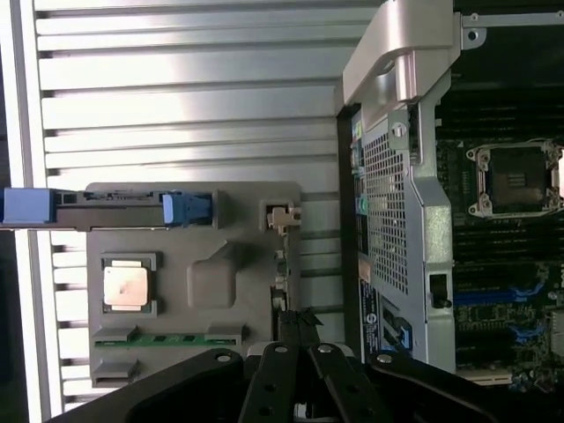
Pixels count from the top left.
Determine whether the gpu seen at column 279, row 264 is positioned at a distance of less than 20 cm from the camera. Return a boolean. false
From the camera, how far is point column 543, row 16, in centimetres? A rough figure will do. 19 cm
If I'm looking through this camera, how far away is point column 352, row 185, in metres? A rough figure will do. 0.34 m
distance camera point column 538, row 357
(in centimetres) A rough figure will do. 36 cm
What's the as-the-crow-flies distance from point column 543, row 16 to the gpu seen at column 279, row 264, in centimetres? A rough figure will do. 24 cm
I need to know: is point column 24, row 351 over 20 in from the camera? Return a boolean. false
